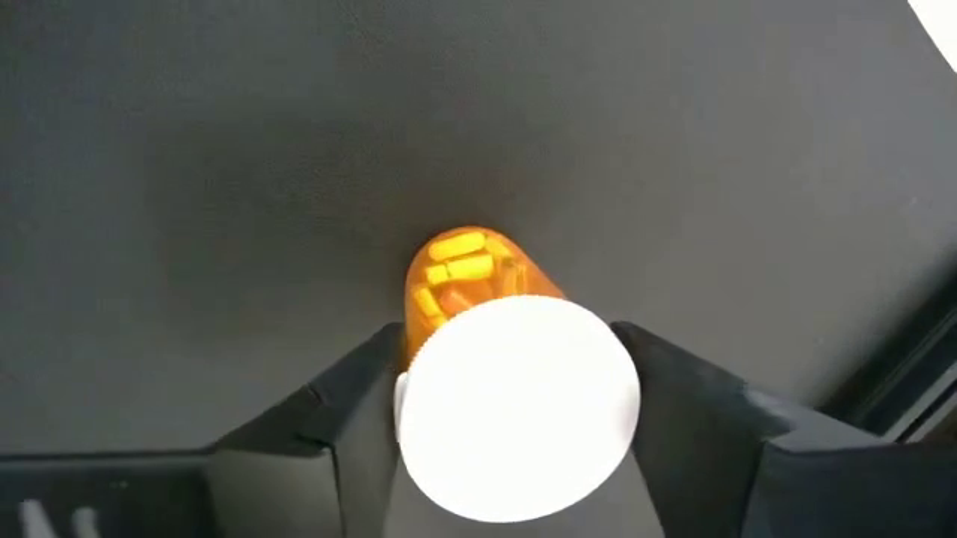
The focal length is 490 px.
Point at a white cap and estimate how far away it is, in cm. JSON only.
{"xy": [519, 390], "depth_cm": 8.3}
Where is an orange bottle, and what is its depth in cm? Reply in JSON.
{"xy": [470, 269], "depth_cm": 12.5}
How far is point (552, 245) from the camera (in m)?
0.148
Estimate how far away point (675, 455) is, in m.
0.079
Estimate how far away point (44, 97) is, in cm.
10.9
